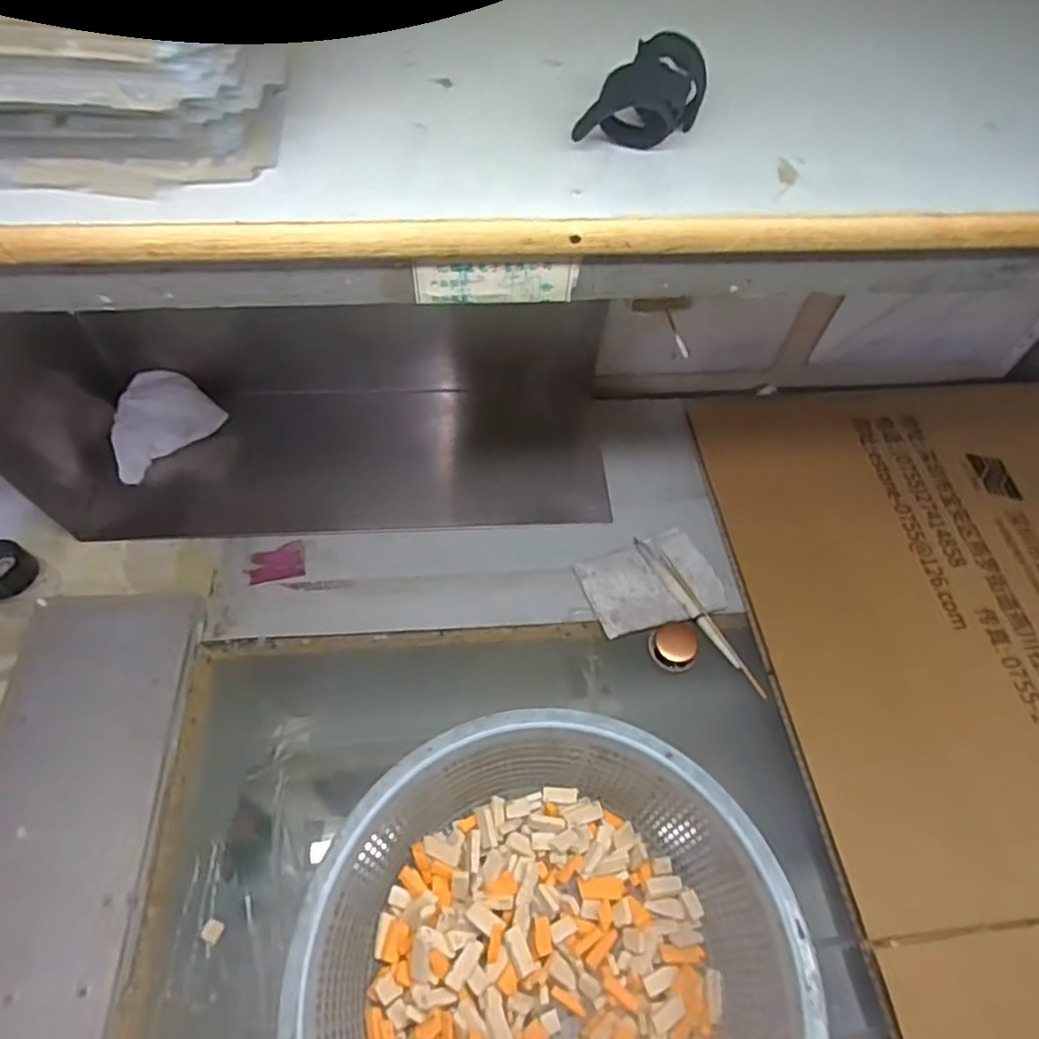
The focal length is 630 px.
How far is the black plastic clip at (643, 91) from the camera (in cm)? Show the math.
Opposite edges: (690, 39), (618, 146)
Physical span parallel to the image plane ≈ 4.7 cm
Span in the image = √((690 - 618)² + (146 - 39)²) = 129 px
Distance = focal length × physical span / span in the image = 630 × 4.7 / 129 = 23.0 cm
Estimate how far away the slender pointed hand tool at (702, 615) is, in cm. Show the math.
Opposite edges: (639, 539), (767, 700)
Physical span parallel to the image plane ≈ 17.1 cm
Span in the image = √((767 - 639)² + (700 - 539)²) = 206 px
Distance = focal length × physical span / span in the image = 630 × 17.1 / 206 = 52.3 cm
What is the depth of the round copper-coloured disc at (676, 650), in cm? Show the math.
Opposite edges: (673, 622), (673, 672)
Physical span parallel to the image plane ≈ 4.0 cm
Span in the image = 672 - 622 = 50 px
Distance = focal length × physical span / span in the image = 630 × 4.0 / 50 = 50.4 cm
